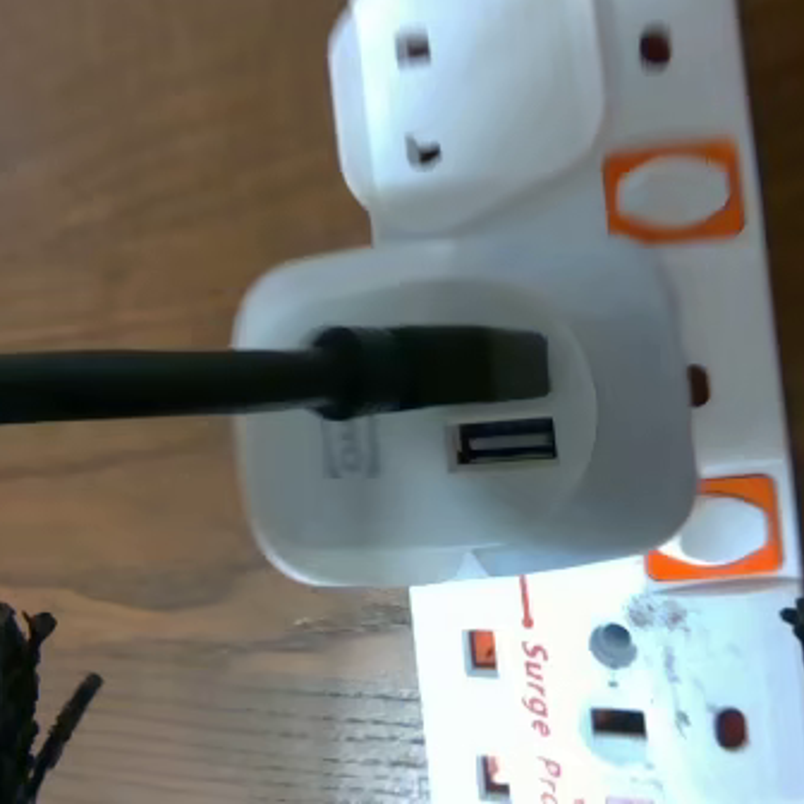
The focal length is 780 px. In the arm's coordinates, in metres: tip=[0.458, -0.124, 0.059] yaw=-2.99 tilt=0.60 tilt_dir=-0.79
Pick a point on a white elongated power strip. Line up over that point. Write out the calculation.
White elongated power strip: pixel (616, 683)
Spot straight below the gripper: (489, 577)
Gap right in the image: about 0.022 m
Gap up in the image: about -0.015 m
Image right, in the arm's axes = (cos(yaw), sin(yaw)) = (cos(-2.99), sin(-2.99)) = (-0.989, -0.151)
Image up, in the arm's axes = (-sin(yaw), cos(yaw)) = (0.151, -0.989)
Move = gap right * image right + gap up * image up = 0.022 * (-0.989, -0.151) + (-0.015) * (0.151, -0.989) = (-0.024, 0.012) m
Target = tip + move = (0.458, -0.124) + (-0.024, 0.012) = (0.434, -0.112) m
Distance to move = sqrt((-0.024)^2 + 0.012^2) = 0.027 m
Already lined up (within 0.02 m)? 0.027 >= 0.02, so no
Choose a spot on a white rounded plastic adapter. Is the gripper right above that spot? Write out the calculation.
White rounded plastic adapter: pixel (376, 515)
Spot straight below the gripper: (489, 577)
Gap right in the image: about -0.007 m
Gap up in the image: about 0.015 m
Image right, in the arm's axes = (cos(yaw), sin(yaw)) = (cos(-2.99), sin(-2.99)) = (-0.989, -0.151)
Image up, in the arm's axes = (-sin(yaw), cos(yaw)) = (0.151, -0.989)
Move = gap right * image right + gap up * image up = -0.007 * (-0.989, -0.151) + 0.015 * (0.151, -0.989) = (0.009, -0.014) m
Target = tip + move = (0.458, -0.124) + (0.009, -0.014) = (0.467, -0.138) m
Distance to move = sqrt(0.009^2 + (-0.014)^2) = 0.017 m
Lined up (within 0.02 m)? 0.017 < 0.02, so yes
